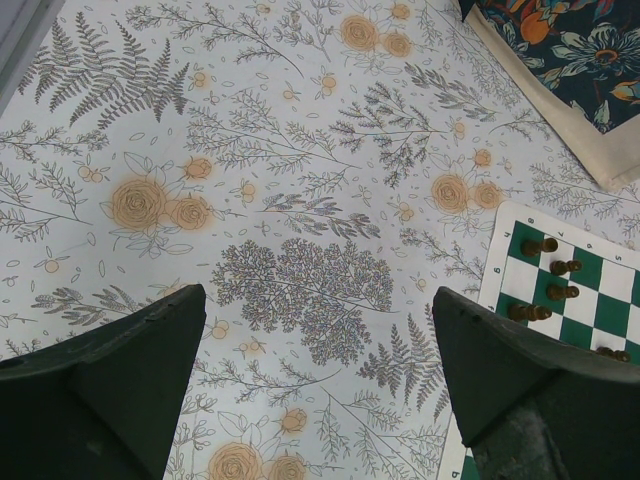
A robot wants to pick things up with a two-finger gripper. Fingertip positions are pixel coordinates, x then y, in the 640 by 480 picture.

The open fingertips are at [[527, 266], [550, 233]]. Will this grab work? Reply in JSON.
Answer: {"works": true}

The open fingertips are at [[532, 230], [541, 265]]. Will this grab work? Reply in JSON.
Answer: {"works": true}

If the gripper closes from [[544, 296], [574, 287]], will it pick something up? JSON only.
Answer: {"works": true}

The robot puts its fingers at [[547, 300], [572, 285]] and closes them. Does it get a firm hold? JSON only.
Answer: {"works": true}

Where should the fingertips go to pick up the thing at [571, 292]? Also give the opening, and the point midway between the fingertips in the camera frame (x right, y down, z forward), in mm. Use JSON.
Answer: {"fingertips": [[541, 277], [579, 303]], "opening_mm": 50, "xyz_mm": [236, 46, 380]}

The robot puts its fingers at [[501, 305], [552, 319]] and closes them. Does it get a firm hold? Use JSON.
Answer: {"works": true}

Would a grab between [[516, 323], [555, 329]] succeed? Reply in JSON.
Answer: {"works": false, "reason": "slips"}

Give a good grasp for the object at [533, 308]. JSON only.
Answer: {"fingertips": [[527, 294], [527, 330]]}

